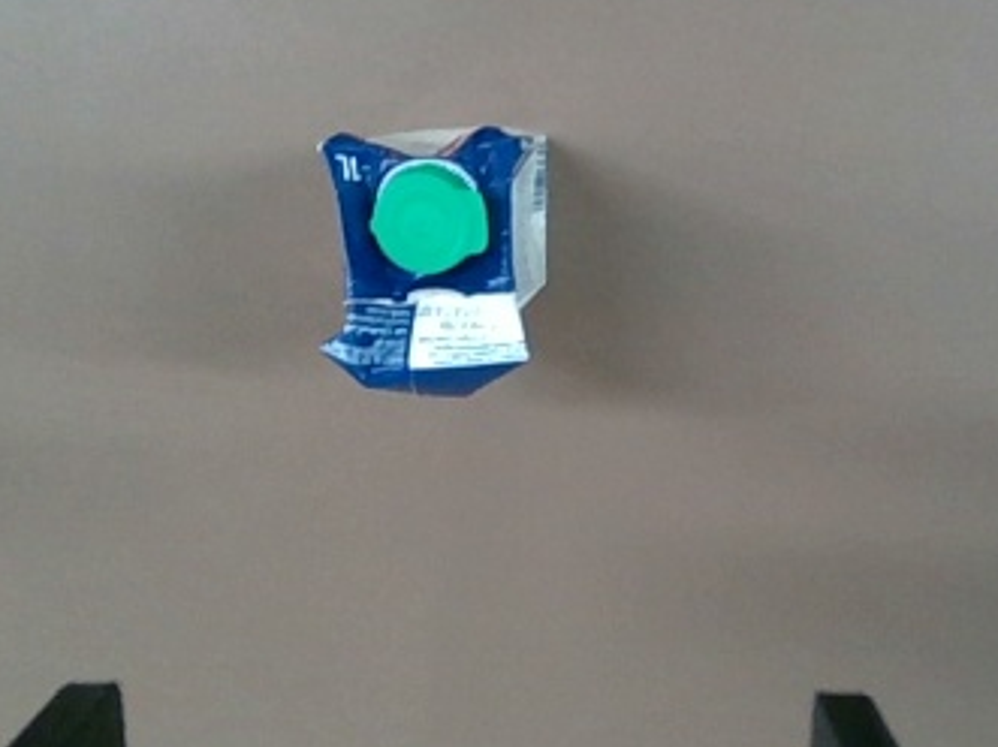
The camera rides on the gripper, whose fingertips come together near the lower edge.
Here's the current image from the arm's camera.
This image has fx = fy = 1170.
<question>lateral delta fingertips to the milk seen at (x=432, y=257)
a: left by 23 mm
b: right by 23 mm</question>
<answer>a</answer>
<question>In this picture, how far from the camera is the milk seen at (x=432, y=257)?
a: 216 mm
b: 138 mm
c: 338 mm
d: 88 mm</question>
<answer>c</answer>
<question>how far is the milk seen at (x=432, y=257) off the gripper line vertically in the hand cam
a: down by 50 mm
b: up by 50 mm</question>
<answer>b</answer>
